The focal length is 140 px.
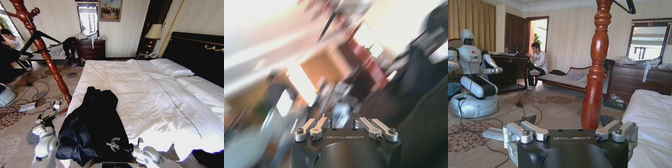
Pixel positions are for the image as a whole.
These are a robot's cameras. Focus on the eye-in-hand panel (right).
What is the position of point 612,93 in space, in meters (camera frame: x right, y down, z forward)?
(1.162, 0.165, 3.085)

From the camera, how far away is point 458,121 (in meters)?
1.655

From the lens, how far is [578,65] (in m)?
3.954

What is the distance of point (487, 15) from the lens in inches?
174.43

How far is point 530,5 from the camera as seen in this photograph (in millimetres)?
4568

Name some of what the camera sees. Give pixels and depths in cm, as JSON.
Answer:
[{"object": "dresser", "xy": [638, 80], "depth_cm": 279.4}, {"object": "red wooden post", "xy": [596, 70], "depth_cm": 63.6}, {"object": "bed", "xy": [649, 119], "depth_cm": 69.9}]

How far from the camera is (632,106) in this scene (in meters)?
0.959

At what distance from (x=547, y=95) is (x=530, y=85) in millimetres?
680

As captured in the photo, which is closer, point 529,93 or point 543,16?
point 529,93

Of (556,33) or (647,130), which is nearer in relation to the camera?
(647,130)

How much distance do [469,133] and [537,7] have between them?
4.269 meters

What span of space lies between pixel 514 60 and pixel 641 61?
2.676m

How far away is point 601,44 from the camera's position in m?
0.605

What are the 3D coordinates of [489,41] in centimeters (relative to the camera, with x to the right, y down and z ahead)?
(-240.8, -148.2, 460.1)

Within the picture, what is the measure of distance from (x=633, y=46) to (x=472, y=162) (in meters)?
3.492

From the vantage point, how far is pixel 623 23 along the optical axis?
3.248m

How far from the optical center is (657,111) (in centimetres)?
85.5

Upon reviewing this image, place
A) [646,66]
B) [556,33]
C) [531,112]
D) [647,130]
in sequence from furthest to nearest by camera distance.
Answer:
[556,33]
[646,66]
[531,112]
[647,130]
